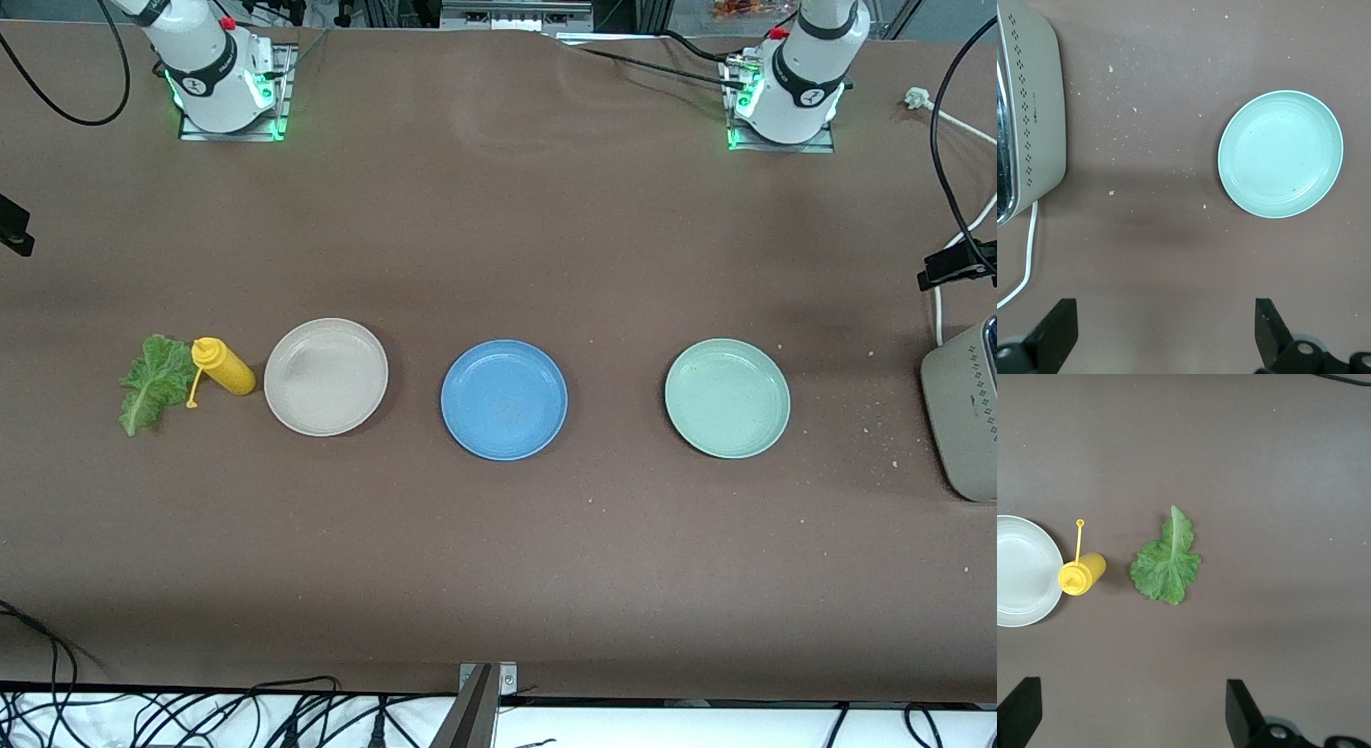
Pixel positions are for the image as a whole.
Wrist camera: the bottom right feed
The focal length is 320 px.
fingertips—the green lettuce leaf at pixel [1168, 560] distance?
39.6cm

